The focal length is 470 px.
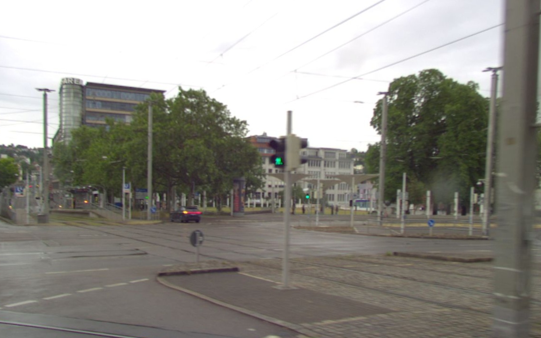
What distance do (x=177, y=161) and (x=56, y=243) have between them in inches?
1220

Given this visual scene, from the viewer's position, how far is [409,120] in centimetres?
7744

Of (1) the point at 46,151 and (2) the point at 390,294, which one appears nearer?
(2) the point at 390,294

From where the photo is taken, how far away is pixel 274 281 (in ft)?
31.1

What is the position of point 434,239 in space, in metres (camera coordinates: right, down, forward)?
(9.43, 3.98, 27.42)

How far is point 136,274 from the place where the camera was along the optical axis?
35.1 feet

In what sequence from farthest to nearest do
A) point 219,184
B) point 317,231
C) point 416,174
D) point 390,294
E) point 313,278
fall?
point 416,174, point 219,184, point 317,231, point 313,278, point 390,294

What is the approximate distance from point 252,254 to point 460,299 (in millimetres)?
9385

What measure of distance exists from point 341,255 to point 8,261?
10787 millimetres

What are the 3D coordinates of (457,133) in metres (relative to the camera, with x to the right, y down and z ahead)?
(27.88, -5.05, 73.18)

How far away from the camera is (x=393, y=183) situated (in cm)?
7402

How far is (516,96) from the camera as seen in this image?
5068mm

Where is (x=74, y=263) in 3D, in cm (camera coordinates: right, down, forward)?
(-591, 275, 1370)

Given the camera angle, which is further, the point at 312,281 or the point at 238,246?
the point at 238,246

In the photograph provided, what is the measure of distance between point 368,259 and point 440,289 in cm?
595

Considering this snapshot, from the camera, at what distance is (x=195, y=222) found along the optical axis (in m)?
42.3

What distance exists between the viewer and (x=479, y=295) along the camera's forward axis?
7998 mm

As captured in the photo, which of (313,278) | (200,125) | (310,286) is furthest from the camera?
(200,125)

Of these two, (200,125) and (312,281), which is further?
(200,125)

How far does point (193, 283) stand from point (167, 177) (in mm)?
52618

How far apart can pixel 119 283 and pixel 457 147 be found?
2737 inches

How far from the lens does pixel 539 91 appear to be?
492 cm

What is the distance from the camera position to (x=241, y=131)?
192ft
